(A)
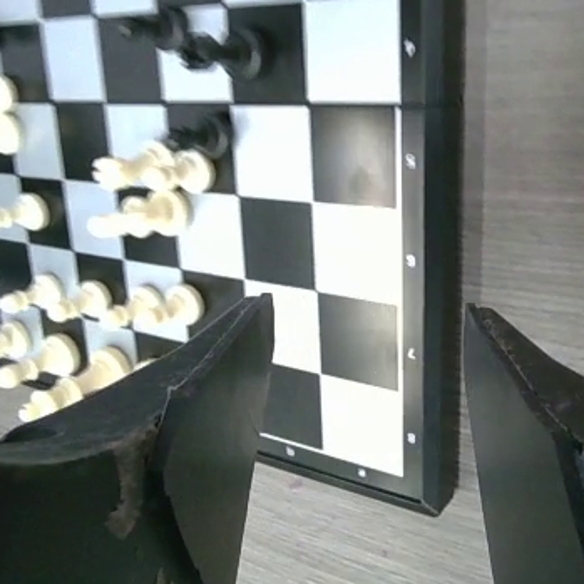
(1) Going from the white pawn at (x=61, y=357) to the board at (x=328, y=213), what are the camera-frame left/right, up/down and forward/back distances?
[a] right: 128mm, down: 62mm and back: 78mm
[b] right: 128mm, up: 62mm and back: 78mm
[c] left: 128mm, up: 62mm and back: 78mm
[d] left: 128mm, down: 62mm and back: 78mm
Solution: b
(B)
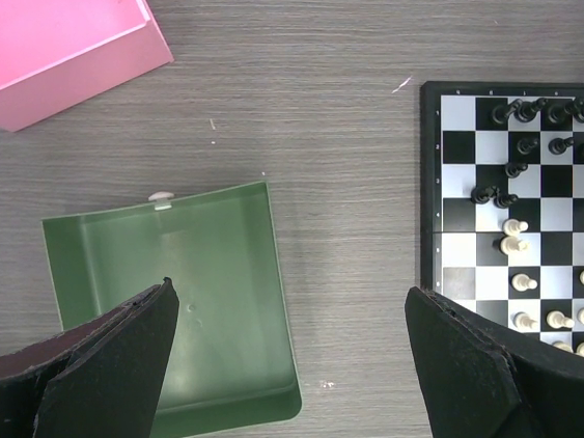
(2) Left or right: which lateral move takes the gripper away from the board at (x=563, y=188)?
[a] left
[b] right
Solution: a
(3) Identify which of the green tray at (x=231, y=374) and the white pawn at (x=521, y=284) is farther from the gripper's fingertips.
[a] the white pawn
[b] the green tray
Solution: a
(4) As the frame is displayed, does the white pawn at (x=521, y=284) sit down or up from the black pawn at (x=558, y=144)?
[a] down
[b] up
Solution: a
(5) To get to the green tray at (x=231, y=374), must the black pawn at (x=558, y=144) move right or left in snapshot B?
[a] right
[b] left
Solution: b
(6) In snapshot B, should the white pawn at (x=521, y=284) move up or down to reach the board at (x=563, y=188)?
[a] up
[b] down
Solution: a
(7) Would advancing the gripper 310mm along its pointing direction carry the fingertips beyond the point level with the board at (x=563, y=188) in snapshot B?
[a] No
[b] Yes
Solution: b
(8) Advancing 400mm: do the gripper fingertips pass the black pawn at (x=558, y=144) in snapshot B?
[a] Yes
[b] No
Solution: a
